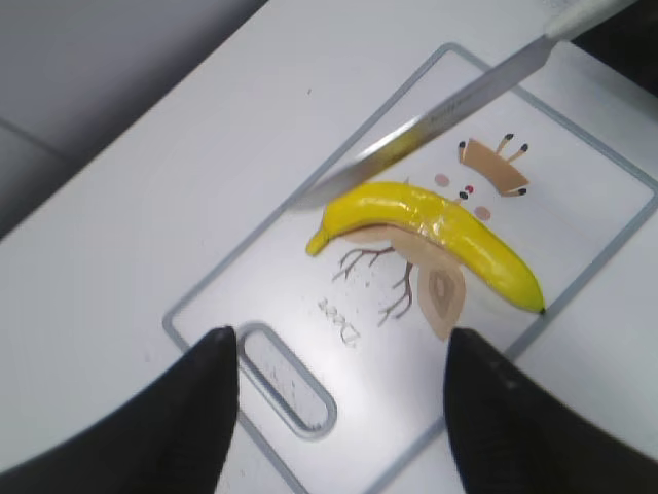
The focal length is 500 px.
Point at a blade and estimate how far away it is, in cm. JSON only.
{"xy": [426, 128], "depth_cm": 43.4}
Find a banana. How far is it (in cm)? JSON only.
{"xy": [405, 206], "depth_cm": 39.0}
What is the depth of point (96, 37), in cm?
44.5
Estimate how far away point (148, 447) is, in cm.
7.1
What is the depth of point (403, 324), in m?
0.40
